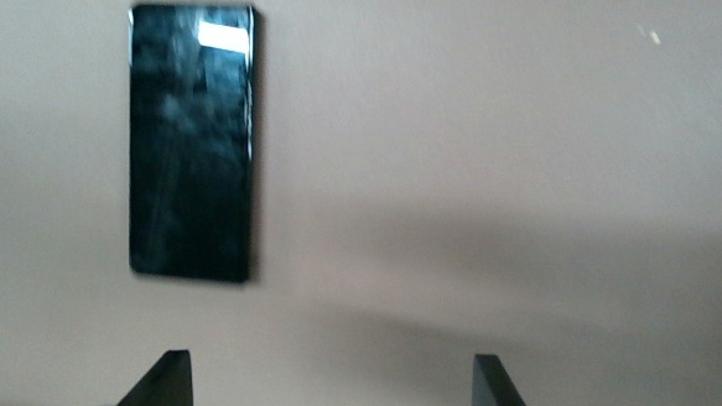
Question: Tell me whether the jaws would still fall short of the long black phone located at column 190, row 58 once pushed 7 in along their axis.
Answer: no

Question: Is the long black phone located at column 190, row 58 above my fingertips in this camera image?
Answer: yes

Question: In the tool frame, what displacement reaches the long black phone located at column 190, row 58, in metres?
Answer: left: 0.088; up: 0.121; forward: 0.119

